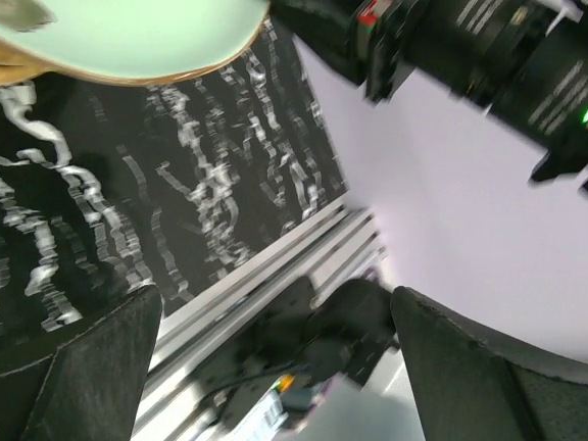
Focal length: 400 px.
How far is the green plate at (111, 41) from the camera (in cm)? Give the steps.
Real size ≈ 12.2 cm
Opposite edges: (0, 42), (250, 42)
Size in pixels = 250 - 0 = 250 px
Depth = focal length * real size / size in pixels = 400 * 12.2 / 250 = 19.5 cm
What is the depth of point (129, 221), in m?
0.332
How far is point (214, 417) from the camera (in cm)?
36.2
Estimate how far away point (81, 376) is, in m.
0.090
